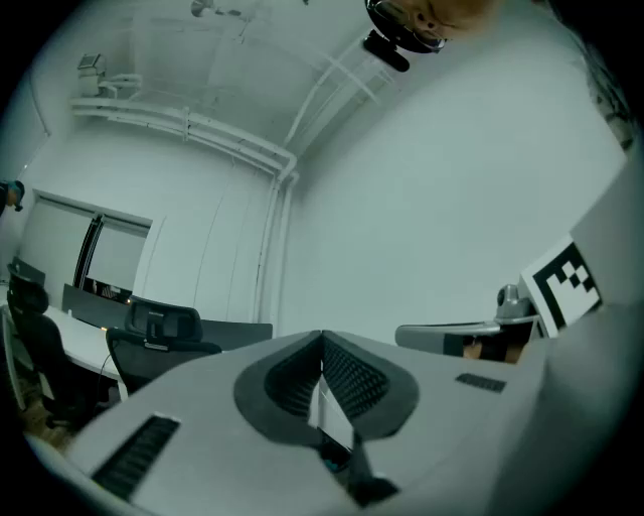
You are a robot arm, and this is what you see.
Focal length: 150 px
Operator: Guess how far the spot at pixel (212,188) is from the lens. Reply in plain English.
Robot: Depth: 4.5 feet.
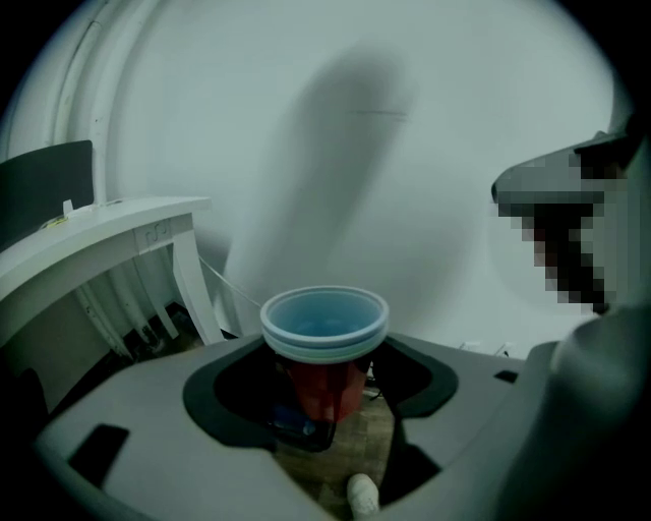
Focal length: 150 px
Operator: Guess how far the spot at pixel (340,315) is from the lens. Reply in plain English.
Robot: Depth: 0.4 feet.
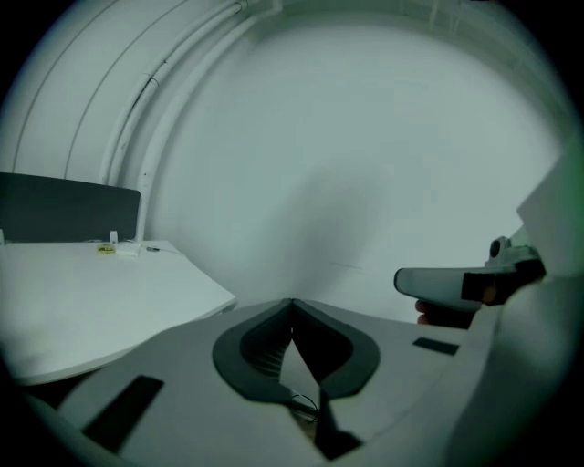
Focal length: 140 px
Operator: Guess how far the spot at pixel (348,181) is from the lens. Reply in plain English.
Robot: Depth: 1.5 feet.
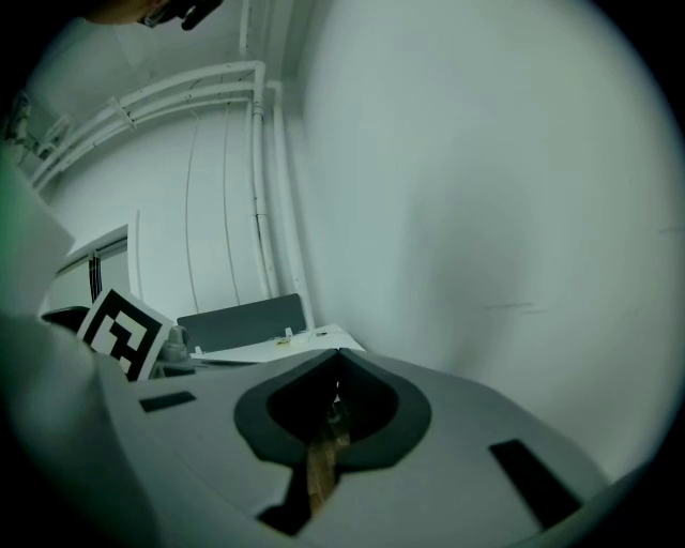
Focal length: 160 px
Operator: Guess how far the spot at pixel (443,178) is from the lens. Reply in plain English.
Robot: Depth: 1.0 feet.
